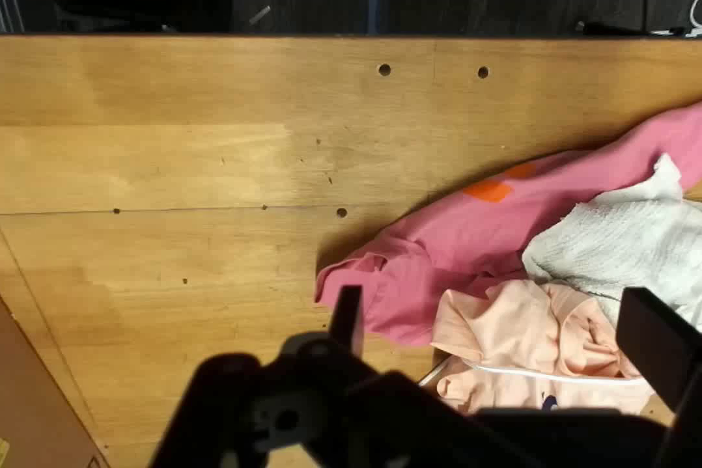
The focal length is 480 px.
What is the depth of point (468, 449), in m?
0.075
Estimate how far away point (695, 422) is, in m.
0.084
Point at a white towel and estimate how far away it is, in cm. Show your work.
Pixel: (642, 238)
Opposite edges: (604, 313), (678, 183)
Size in the image = sqrt((678 - 604)^2 + (313 - 183)^2) = 150 px
Physical size: about 13.2 cm
Distance from the camera = focal length * physical size / size in the image = 480 * 13.2 / 150 = 42.2 cm
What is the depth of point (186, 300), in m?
0.477
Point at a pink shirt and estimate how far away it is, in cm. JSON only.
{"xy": [448, 248], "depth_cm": 46.3}
